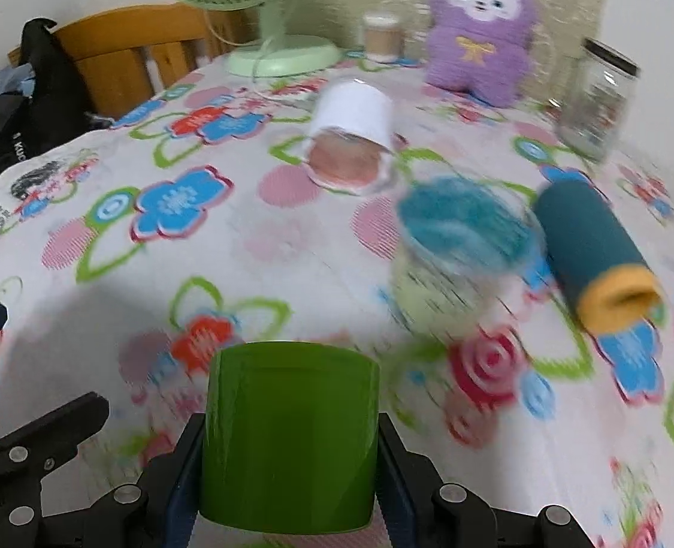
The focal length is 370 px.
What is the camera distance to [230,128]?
0.36 metres

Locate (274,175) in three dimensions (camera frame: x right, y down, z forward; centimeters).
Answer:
(-5.1, -8.4, 30.0)

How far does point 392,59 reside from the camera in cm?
49.5

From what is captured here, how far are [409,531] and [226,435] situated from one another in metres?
0.05

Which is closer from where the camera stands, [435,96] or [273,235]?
[273,235]

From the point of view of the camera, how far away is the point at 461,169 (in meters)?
0.31

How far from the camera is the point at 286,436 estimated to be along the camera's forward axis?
79mm

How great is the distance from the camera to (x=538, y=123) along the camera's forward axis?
15.86 inches

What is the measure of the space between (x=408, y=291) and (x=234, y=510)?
0.14m

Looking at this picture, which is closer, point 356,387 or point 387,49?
point 356,387

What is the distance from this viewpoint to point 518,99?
0.44m

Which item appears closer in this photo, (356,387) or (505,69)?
(356,387)

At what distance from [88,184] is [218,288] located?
8.97 inches

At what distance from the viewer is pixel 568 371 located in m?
0.19

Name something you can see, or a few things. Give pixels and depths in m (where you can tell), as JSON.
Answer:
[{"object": "flowered tablecloth", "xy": [184, 256], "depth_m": 0.245}, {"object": "glass jar", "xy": [597, 101]}, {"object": "green cup", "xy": [292, 439], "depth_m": 0.079}, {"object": "purple plush toy", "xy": [483, 23]}, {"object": "wooden chair", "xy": [130, 53], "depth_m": 0.653}]

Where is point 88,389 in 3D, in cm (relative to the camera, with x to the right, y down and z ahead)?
(-15.1, 6.6, 17.9)

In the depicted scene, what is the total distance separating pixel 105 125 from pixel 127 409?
97.1cm

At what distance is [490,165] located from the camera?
32.2 cm
